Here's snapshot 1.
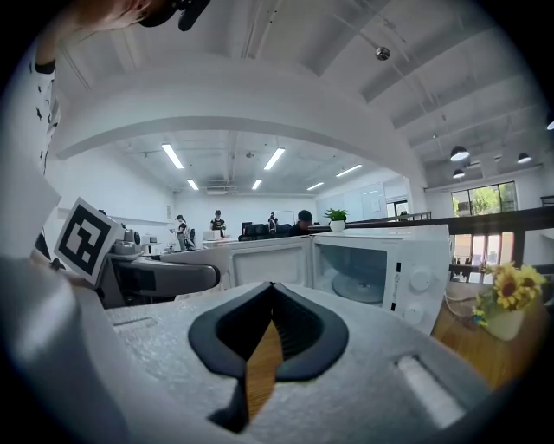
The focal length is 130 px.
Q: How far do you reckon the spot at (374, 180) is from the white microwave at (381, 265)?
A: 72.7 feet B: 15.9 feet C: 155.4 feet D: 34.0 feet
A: B: 15.9 feet
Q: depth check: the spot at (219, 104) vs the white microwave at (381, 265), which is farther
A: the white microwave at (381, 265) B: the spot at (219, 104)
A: B: the spot at (219, 104)
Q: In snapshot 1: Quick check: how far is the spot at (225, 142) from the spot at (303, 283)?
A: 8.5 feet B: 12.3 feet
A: B: 12.3 feet
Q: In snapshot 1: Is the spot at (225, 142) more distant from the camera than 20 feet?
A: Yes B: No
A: B: No
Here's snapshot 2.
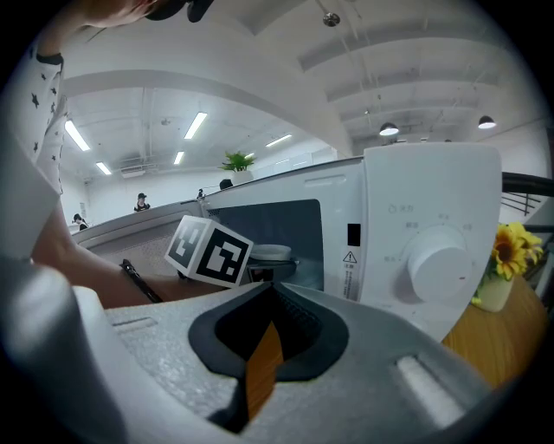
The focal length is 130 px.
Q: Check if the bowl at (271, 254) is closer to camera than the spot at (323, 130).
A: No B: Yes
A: B: Yes
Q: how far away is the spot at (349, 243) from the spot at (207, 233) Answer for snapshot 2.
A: 0.5 feet
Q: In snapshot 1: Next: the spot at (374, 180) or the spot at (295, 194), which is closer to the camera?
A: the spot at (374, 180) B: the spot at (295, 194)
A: A: the spot at (374, 180)
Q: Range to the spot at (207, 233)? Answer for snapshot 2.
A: 0.4 feet
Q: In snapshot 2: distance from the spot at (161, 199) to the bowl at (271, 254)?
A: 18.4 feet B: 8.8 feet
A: A: 18.4 feet
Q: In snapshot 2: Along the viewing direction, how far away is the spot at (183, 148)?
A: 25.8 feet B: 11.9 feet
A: B: 11.9 feet
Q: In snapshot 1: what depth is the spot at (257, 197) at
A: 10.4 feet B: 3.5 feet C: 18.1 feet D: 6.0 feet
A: C: 18.1 feet
